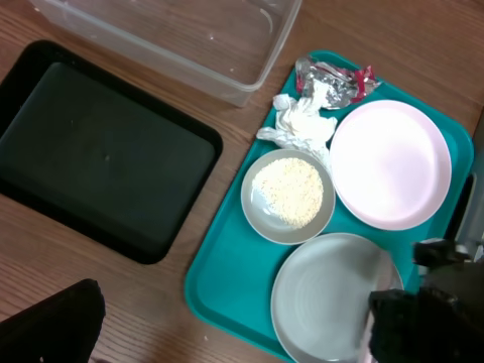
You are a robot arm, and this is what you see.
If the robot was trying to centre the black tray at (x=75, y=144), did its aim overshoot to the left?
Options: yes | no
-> no
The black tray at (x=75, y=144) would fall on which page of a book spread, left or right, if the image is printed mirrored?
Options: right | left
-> right
